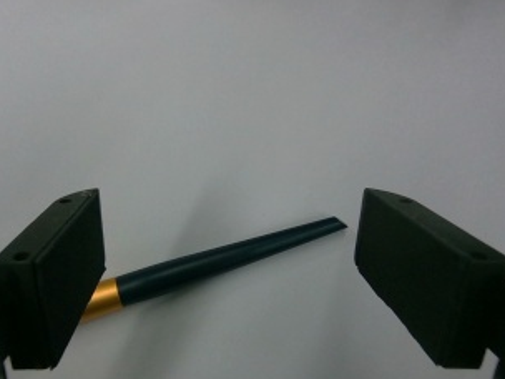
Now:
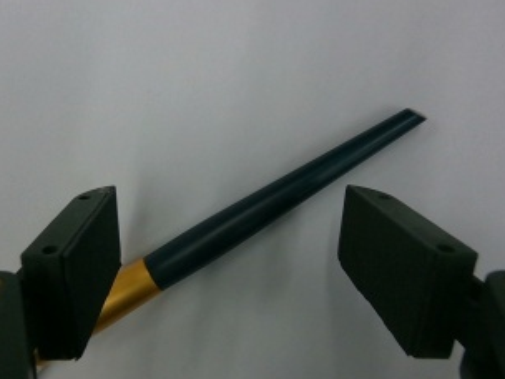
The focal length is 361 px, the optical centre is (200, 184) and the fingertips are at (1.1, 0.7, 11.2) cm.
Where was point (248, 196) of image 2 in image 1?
[201, 252]
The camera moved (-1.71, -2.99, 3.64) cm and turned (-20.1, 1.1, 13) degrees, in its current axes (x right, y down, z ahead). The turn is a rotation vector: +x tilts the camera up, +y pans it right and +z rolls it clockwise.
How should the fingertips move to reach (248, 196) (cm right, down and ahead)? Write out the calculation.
Match in image 1: (201, 252)
Lens distortion: small
Corrected for the turn = (201, 252) rotated by (20.1, -1.1, -13) degrees = (195, 124)
Shift in y = 124 - 196 = -72 px
Pixels from centre = 124 - 184 = -60 px
Depth = (focal length * move down - pixels from centre * move ahead) / shift = (361 * (-2.99) - (-60) * 3.64) / (-72) = (-1079.39 - (-218.4)) / (-72) = -860.99 / (-72) = 12.0 cm
Right of the camera = (x - centre x) * depth / focal length = (248 - 200) * 12.0 / 361 = 1.6 cm
Down from the camera = (y - centre y) * depth / focal length = (196 - 184) * 12.0 / 361 = 0.4 cm
From the fingertips = (right, down, depth) - fingertips = (1.6, 0.4, 12.0) - (1.1, 0.7, 11.2) = (0.5, -0.3, 0.8) cm
Between the fingers? maybe
